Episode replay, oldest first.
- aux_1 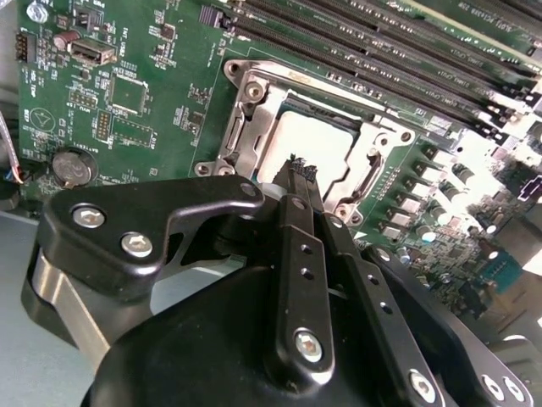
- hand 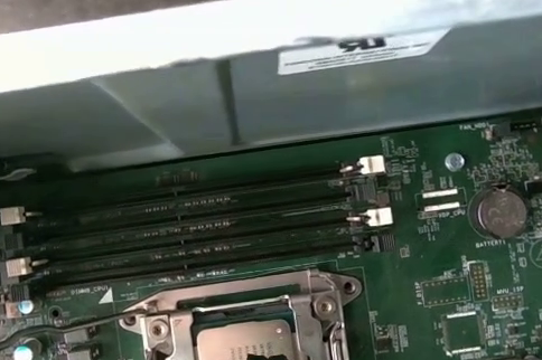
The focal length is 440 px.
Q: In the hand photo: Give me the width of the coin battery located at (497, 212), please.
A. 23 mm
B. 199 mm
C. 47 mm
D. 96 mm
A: A
